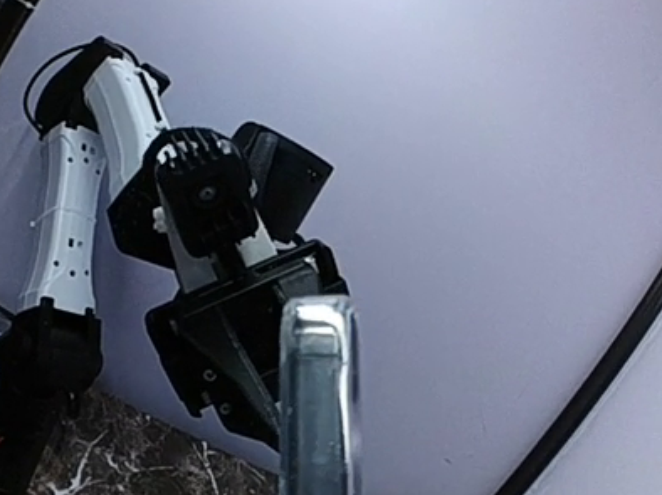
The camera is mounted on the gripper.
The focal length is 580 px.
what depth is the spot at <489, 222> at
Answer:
About 0.791 m
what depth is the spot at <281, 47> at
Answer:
About 0.671 m
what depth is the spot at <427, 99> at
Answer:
About 0.725 m
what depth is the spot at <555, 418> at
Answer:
About 0.917 m
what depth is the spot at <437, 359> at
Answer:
About 0.832 m
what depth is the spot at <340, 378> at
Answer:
About 0.064 m
